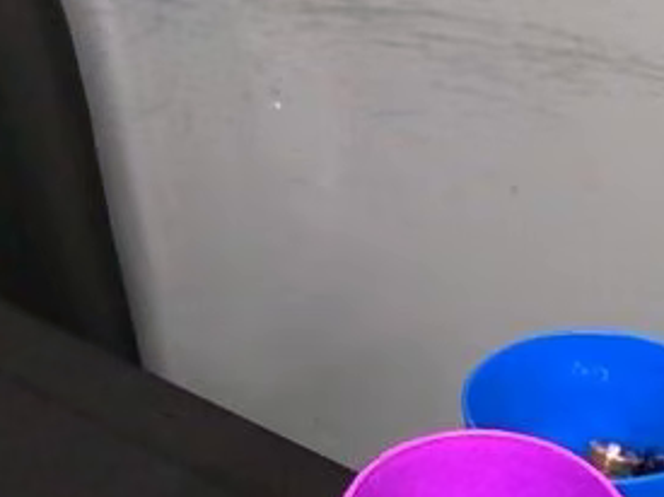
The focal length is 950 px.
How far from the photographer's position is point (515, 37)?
630 mm

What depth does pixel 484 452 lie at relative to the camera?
0.529ft

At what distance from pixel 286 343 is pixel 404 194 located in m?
0.26

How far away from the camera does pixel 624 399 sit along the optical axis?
242mm

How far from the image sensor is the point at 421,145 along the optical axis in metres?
0.73

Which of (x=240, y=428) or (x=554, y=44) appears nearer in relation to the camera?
(x=240, y=428)

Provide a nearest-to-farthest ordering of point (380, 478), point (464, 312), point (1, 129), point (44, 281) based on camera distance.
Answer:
point (380, 478) < point (464, 312) < point (1, 129) < point (44, 281)

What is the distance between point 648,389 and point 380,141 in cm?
53.4

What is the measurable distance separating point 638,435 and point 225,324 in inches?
31.69

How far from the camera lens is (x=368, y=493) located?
0.16 meters

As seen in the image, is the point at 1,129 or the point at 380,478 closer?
the point at 380,478

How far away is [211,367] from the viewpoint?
1083 millimetres

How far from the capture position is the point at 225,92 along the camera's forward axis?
0.87 m

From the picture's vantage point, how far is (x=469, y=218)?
2.353ft

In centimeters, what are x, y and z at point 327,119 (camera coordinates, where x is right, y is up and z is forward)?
(-0.3, 10.7, 79.2)

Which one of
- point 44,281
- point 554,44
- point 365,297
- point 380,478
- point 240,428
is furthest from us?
point 44,281

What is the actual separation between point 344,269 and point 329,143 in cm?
11.6

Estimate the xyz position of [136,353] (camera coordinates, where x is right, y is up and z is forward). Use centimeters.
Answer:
(-22.8, -12.4, 114.2)

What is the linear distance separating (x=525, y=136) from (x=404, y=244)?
0.17 m

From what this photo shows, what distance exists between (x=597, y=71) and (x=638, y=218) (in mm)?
100

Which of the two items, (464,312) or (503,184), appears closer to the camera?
(503,184)

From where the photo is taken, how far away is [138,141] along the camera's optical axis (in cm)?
100.9

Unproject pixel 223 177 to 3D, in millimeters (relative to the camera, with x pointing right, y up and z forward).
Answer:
(-102, 68, 926)
